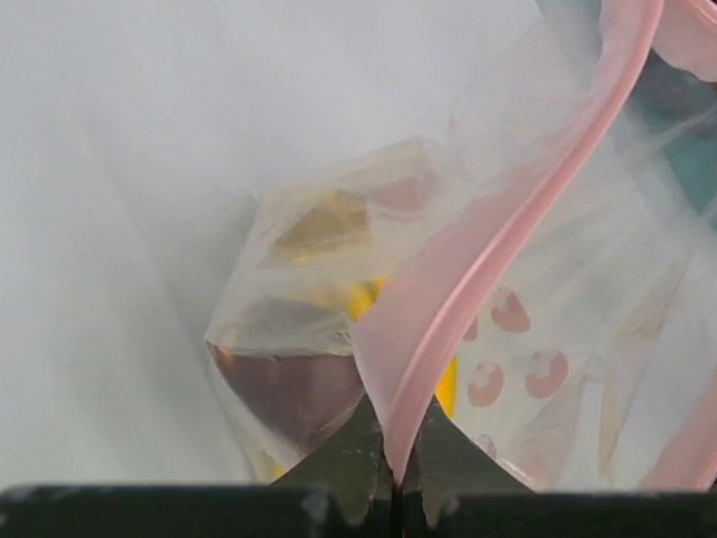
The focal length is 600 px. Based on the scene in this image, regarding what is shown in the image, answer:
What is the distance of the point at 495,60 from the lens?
50.7 cm

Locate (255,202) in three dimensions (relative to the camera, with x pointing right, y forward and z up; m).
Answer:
(-0.068, 0.414, 0.044)

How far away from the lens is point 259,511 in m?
0.04

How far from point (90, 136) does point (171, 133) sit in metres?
0.05

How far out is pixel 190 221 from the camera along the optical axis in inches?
15.67

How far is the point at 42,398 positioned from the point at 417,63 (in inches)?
13.70

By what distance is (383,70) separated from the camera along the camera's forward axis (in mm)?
474

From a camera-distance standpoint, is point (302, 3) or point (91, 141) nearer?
point (91, 141)

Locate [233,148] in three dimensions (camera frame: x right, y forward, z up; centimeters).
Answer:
(-8.3, 42.1, 8.0)

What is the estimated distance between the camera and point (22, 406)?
343mm

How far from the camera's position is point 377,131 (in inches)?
17.94

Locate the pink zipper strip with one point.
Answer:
[525,198]

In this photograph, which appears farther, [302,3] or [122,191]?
[302,3]

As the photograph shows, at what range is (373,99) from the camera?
46.3 cm

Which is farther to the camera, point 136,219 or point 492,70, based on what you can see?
point 492,70

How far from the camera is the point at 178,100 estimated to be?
421 mm

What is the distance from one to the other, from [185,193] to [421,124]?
0.594ft

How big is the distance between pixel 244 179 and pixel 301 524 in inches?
15.54
